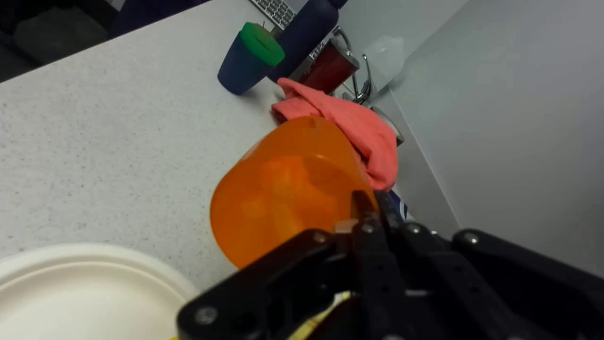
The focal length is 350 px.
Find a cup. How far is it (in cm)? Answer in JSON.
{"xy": [255, 55], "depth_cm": 52.4}
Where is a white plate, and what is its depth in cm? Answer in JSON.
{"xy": [87, 291], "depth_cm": 21.6}
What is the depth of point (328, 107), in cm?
66.0
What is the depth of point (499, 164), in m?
0.784
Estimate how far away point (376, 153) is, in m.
0.622
